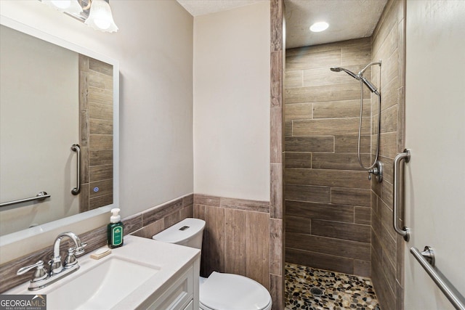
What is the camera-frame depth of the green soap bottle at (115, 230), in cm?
114.7
